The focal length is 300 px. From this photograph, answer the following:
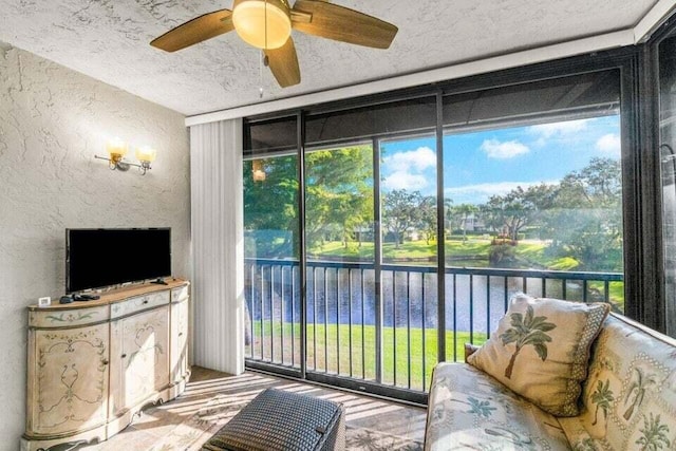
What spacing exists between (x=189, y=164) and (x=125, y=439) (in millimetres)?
2350

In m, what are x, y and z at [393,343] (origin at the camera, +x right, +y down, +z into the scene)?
(0.49, 1.04, 2.69)

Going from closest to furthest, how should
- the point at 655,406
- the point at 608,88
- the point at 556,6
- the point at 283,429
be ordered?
the point at 655,406, the point at 283,429, the point at 556,6, the point at 608,88

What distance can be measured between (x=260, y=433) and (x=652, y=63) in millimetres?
2918

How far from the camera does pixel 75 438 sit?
189 cm

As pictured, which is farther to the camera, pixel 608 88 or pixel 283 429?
pixel 608 88

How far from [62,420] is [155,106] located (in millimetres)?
2497

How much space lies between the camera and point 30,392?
73.7 inches

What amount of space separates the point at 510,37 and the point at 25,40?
2.99 m

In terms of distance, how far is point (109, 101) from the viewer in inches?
96.7

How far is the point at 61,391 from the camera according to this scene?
1.88 metres

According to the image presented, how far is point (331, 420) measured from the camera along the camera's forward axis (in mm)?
1473

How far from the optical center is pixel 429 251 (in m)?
2.44

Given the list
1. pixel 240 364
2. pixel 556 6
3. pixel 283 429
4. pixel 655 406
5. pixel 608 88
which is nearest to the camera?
pixel 655 406

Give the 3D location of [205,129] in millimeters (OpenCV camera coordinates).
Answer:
(-1336, -969, 3068)

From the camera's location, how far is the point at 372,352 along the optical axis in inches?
107

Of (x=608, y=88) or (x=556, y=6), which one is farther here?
(x=608, y=88)

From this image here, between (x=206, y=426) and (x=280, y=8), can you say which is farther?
(x=206, y=426)

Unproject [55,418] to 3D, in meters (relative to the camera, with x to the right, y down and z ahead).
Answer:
(-1.73, 1.18, 1.87)

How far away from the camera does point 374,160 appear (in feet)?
8.48

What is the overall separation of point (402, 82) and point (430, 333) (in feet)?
6.62

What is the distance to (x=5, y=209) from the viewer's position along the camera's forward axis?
1890 mm

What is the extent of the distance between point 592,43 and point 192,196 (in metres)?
3.39
